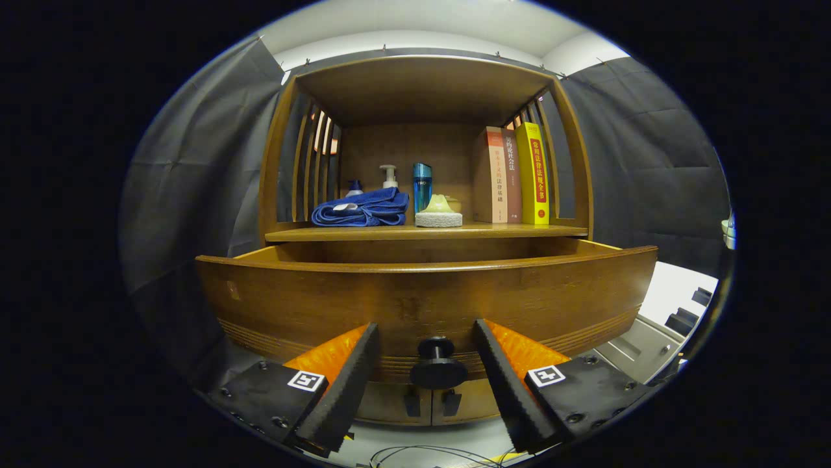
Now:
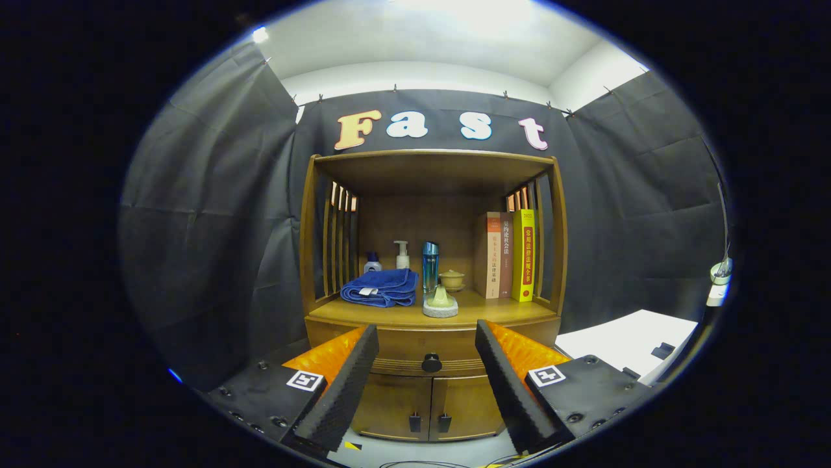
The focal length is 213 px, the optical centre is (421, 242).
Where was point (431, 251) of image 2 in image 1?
[423, 173]
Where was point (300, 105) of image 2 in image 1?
[286, 70]
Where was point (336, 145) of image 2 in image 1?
hidden
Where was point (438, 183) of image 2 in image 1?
[430, 102]
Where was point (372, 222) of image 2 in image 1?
[357, 153]
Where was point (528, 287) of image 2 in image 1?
[543, 206]
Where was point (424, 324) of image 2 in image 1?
[417, 232]
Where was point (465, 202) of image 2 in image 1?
[459, 130]
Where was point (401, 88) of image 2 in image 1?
[390, 47]
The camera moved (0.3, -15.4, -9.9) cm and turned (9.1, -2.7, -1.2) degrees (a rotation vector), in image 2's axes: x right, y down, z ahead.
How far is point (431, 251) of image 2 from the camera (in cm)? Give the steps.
In image 1: (423, 173)
Lens distortion: too large to triangulate
Depth ≈ 69.5 cm
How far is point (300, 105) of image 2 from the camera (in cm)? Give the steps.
In image 1: (286, 70)
Lens distortion: too large to triangulate
Depth ≈ 113.0 cm
